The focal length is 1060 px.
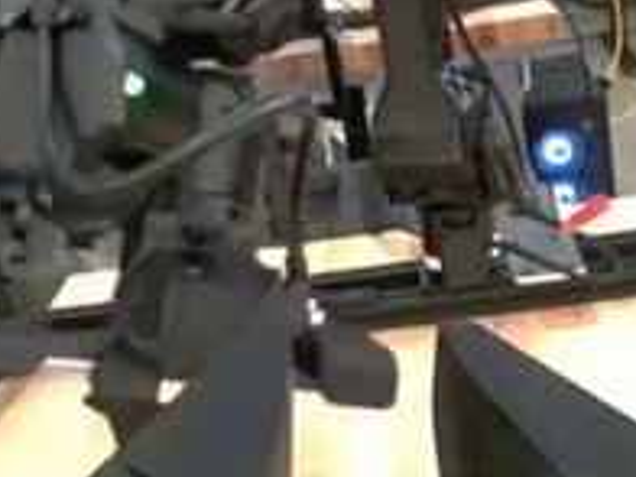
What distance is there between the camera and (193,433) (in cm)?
8.0

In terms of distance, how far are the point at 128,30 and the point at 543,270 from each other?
44.7 centimetres

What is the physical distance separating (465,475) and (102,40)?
12.74 inches

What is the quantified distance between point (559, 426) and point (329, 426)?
1.954 ft

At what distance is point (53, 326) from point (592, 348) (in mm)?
419

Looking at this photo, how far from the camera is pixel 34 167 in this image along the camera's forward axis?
384 mm

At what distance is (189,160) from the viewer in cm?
42.7

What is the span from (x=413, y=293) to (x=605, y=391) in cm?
17.5

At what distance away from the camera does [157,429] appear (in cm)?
7.9

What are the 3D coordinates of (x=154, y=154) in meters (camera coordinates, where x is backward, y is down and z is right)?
(-0.407, -0.033, -0.064)

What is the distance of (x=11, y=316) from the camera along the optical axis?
80.2cm

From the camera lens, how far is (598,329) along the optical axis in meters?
0.724

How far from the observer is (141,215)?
43.1 centimetres

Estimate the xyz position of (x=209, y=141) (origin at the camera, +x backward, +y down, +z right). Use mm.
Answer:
(-433, -40, -45)

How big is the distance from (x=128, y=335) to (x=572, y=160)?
2113 mm

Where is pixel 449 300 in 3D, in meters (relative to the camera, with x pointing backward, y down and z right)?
(-0.767, 0.044, 0.093)

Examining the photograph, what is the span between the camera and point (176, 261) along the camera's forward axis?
43.1 centimetres

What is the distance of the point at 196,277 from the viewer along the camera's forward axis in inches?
16.89
